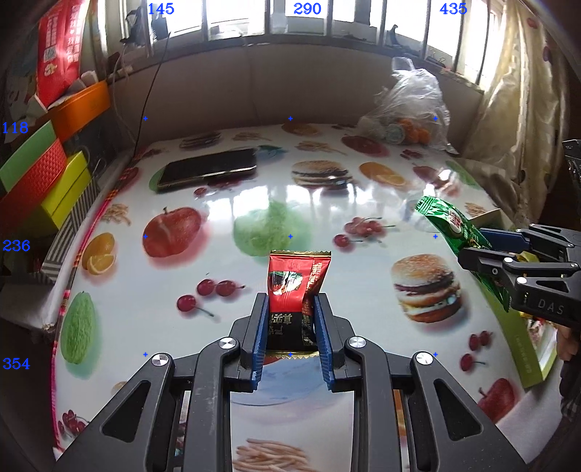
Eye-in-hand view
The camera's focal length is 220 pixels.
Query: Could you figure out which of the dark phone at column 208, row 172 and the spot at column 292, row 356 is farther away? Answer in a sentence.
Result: My answer is the dark phone at column 208, row 172.
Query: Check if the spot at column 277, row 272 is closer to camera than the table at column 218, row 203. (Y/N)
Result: Y.
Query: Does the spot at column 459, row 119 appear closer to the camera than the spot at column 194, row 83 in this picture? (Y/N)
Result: N.
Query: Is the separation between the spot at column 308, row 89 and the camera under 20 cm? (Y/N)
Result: N.
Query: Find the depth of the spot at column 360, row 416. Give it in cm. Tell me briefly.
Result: 4.5 cm, roughly.
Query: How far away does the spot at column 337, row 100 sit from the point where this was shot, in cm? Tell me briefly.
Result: Somewhere near 44.9 cm.
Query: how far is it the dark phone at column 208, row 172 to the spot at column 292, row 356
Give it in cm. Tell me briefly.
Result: 29.3 cm
